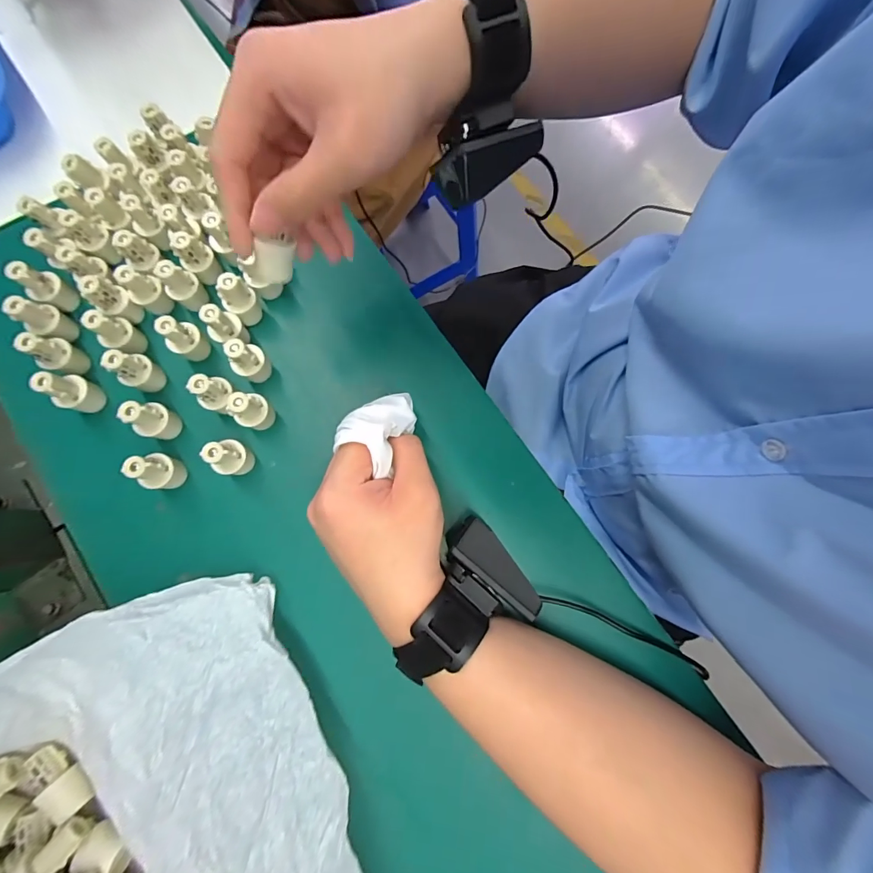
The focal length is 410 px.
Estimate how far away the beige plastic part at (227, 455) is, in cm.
28.4
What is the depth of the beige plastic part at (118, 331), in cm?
30.1
